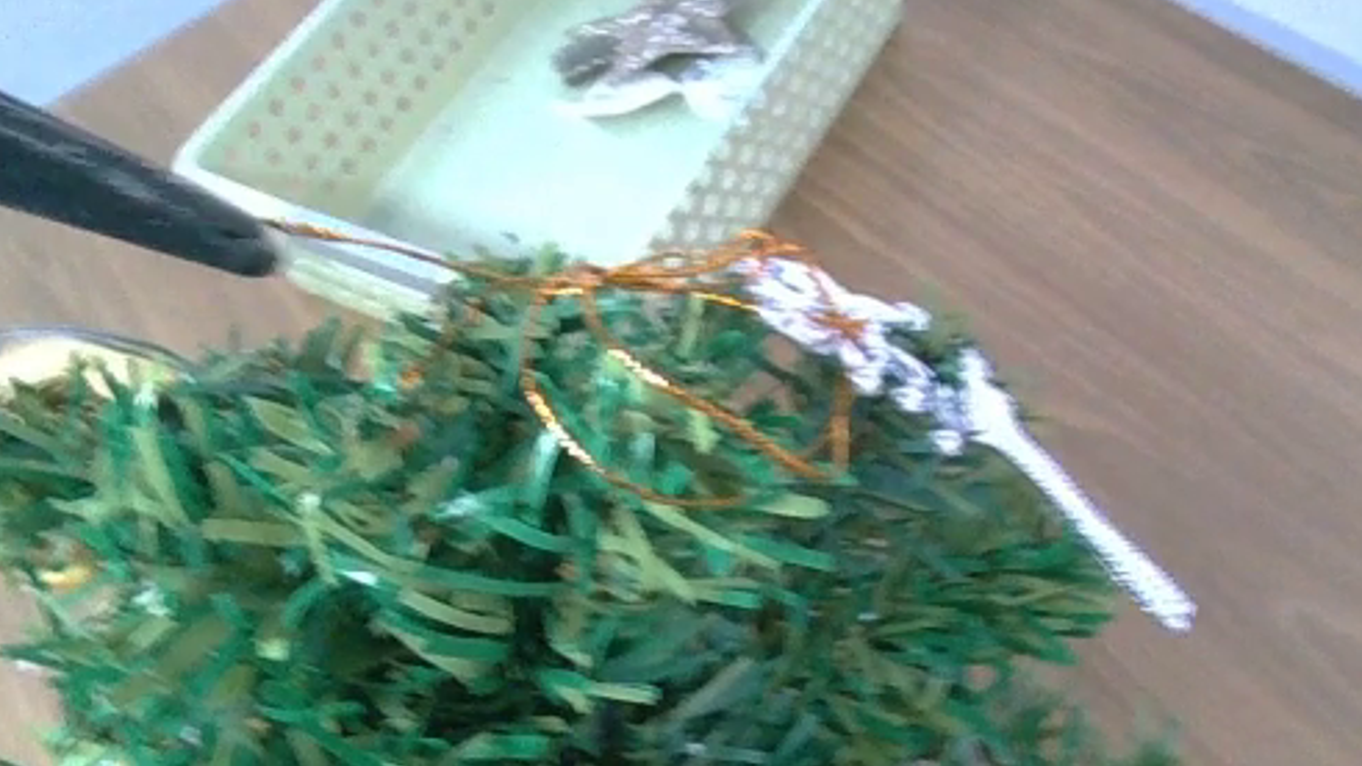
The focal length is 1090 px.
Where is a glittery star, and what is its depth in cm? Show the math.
Location: (669, 26)
Opposite edges: (557, 50), (736, 9)
Size in the image = sqrt((736 - 557)^2 + (50 - 9)^2) = 184 px
Actual size: about 9.2 cm
Distance = focal length * actual size / size in the image = 1090 * 9.2 / 184 = 54.5 cm
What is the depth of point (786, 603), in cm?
18.0
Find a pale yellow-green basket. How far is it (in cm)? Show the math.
Location: (403, 117)
Opposite edges: (278, 51), (877, 51)
Size in the image = 877 - 278 = 599 px
Actual size: about 26.8 cm
Distance = focal length * actual size / size in the image = 1090 * 26.8 / 599 = 48.8 cm
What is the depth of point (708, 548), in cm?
11.9
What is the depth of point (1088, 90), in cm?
50.5
